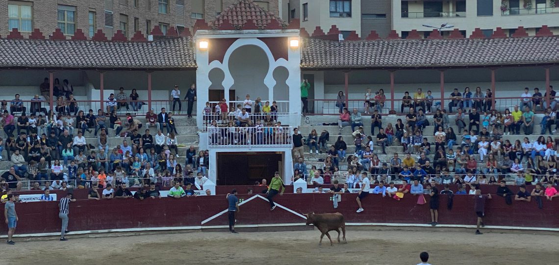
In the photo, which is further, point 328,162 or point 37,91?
point 37,91

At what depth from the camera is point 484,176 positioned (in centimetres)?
3044

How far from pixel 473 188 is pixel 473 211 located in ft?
3.48

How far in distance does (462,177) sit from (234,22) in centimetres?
1225

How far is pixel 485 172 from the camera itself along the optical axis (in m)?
31.6

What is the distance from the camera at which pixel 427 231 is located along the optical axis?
28141 mm

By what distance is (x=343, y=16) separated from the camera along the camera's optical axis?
59188mm

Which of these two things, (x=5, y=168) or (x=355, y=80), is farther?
(x=355, y=80)

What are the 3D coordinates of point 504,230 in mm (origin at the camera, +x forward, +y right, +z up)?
(27625, 6834, -2981)

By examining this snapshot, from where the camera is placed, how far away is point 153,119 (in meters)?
35.7

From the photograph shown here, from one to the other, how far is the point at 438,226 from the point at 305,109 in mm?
11446

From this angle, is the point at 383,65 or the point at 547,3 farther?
the point at 547,3

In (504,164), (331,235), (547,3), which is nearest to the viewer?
(331,235)

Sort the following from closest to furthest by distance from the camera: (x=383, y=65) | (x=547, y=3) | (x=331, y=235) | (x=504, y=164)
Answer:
(x=331, y=235) < (x=504, y=164) < (x=383, y=65) < (x=547, y=3)

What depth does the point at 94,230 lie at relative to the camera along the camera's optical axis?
27375 millimetres

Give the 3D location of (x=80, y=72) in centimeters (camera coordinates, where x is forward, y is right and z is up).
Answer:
(3978, -873, 262)

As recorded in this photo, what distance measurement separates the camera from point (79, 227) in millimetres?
27188

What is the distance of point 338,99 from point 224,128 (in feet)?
21.9

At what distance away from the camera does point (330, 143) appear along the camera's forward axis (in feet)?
116

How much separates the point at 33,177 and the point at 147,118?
20.5 feet

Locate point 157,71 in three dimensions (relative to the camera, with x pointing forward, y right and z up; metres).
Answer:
(38.97, -5.22, 2.63)

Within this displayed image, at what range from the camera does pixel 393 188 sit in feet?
94.8

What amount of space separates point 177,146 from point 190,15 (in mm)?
25467
